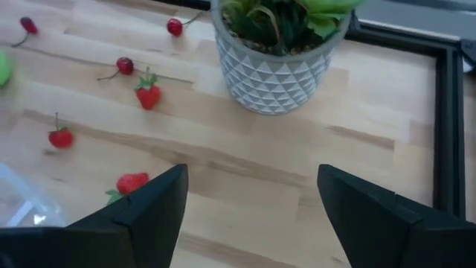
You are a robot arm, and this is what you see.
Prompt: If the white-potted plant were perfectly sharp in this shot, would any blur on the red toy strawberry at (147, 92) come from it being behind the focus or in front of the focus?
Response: behind the focus

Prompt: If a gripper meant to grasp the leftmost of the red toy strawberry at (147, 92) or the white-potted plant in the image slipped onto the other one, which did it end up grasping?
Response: the white-potted plant

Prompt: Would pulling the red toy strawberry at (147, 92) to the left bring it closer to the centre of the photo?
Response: no

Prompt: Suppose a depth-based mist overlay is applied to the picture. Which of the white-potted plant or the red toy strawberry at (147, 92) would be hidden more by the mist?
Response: the red toy strawberry

